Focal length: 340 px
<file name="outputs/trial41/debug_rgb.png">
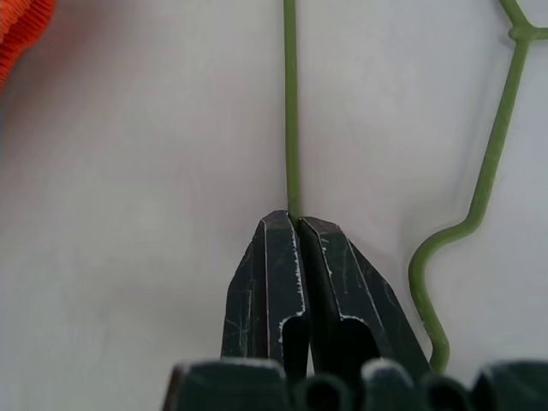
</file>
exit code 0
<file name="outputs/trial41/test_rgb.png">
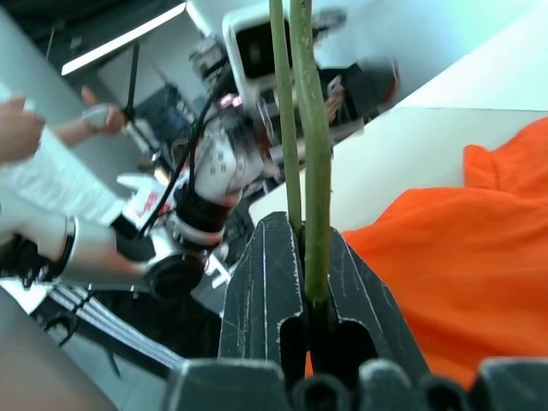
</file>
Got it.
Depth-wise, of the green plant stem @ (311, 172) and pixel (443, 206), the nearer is the green plant stem @ (311, 172).
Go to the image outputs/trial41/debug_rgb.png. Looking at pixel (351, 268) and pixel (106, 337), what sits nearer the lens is pixel (351, 268).
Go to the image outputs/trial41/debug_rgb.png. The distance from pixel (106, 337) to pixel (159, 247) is 33mm.
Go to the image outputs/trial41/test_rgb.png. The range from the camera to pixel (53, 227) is 298mm.
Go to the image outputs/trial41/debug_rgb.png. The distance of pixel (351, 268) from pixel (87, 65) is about 120mm.
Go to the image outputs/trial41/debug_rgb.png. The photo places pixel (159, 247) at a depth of 111mm.
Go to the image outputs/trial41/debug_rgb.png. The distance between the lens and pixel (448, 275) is 99mm.
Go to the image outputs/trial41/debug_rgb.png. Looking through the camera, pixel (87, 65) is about 124mm away.
